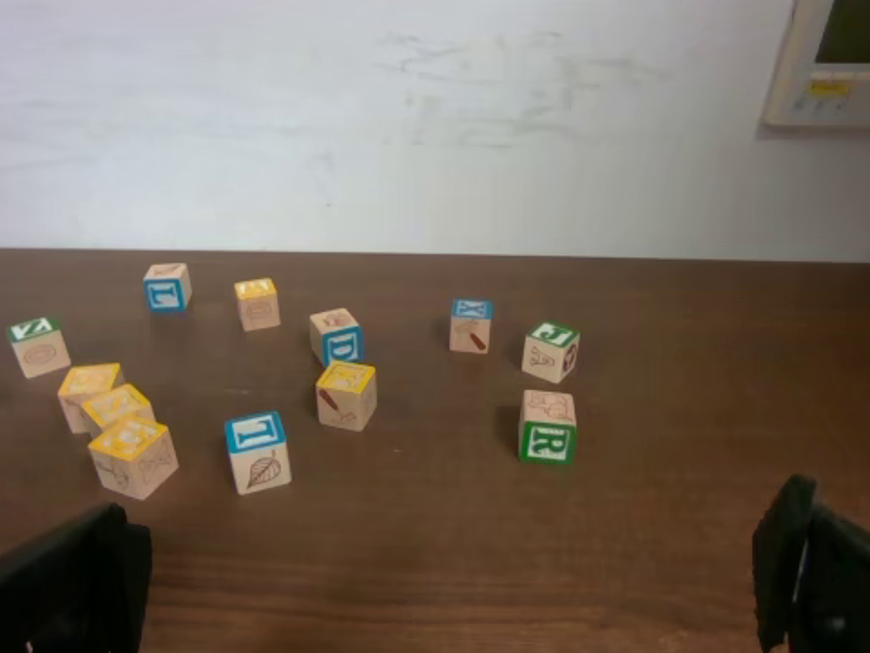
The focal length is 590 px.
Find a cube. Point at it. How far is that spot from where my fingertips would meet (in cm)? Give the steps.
Where the fingertips would meet: pixel (419, 541), depth ≈ 9.5 cm
Cube: pixel (254, 434), depth ≈ 32.4 cm
Forward = object depth - fingertip depth = 32.4 - 9.5 = 22.9 cm
Right of the fingertips ≈ -9.1 cm
Down from the fingertips ≈ 2.5 cm
Straight-line distance = √(forward² + right² + down²) = √(22.9² + (-9.1)² + 2.5²) = 24.8 cm
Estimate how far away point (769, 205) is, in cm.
60.7
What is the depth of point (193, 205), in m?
0.60
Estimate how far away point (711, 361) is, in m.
0.46
